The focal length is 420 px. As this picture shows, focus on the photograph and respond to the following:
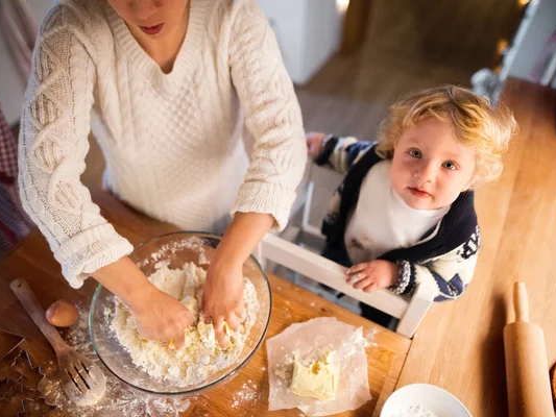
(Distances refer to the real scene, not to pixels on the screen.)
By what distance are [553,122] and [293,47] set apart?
162 cm

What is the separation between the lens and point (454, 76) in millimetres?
2625

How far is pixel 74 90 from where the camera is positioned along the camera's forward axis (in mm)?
687

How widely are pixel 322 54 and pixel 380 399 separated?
2.49 m

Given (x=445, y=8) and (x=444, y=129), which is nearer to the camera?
(x=444, y=129)

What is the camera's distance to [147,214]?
39.1 inches

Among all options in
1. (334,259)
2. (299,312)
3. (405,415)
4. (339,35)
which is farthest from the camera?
(339,35)

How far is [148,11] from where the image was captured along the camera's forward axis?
63cm

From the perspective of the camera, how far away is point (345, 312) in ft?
2.72

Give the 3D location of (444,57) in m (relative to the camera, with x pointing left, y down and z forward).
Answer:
(-1.10, -0.99, 2.77)

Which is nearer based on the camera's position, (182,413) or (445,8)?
(182,413)

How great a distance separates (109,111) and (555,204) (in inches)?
42.0

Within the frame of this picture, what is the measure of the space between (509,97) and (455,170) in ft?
2.40

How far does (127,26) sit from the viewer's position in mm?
744

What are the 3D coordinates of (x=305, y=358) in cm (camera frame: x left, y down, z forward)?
(-5, 27, 76)

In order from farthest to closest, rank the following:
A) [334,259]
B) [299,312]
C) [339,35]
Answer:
[339,35]
[334,259]
[299,312]

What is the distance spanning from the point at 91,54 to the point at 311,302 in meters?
0.61

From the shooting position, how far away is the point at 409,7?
314cm

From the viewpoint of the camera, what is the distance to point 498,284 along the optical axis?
91 cm

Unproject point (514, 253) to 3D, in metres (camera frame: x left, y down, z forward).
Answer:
(-0.54, 0.10, 0.96)

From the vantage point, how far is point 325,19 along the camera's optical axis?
265 cm

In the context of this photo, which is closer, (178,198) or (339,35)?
(178,198)

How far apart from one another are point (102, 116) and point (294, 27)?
6.24 feet
